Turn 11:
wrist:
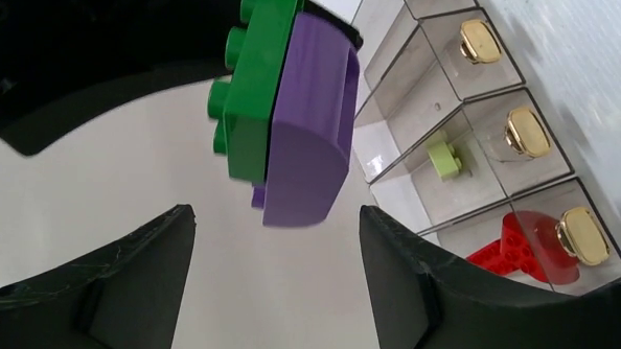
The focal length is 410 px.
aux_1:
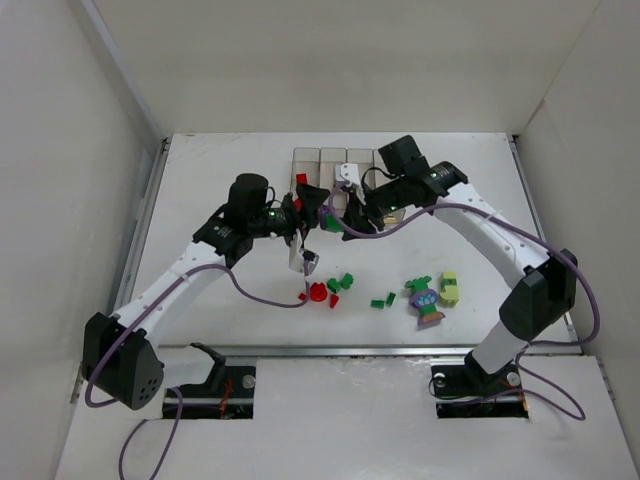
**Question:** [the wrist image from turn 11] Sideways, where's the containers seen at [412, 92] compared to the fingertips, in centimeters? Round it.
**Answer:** 15 cm right or so.

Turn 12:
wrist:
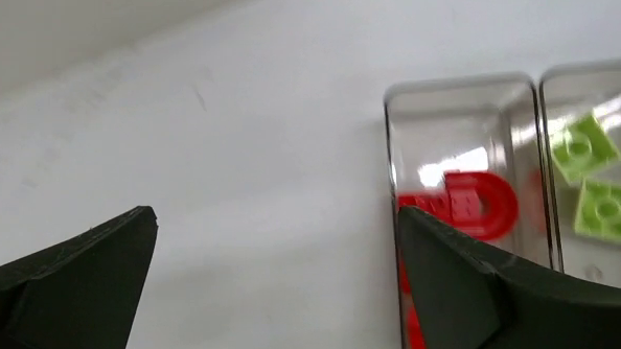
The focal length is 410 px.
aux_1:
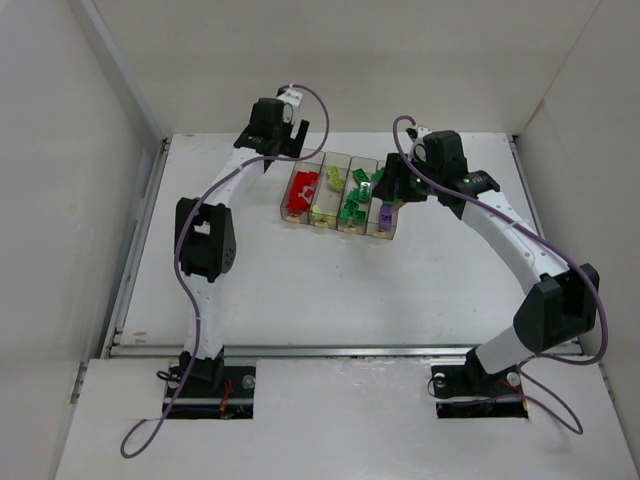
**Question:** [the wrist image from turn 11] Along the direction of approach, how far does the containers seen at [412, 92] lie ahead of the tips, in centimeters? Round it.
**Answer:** About 29 cm along the axis.

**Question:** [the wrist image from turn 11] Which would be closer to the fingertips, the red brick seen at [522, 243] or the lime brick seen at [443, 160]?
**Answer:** The nearer one: the red brick.

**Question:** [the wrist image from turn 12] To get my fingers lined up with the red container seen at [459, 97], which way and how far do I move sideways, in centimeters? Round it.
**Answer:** 12 cm right.

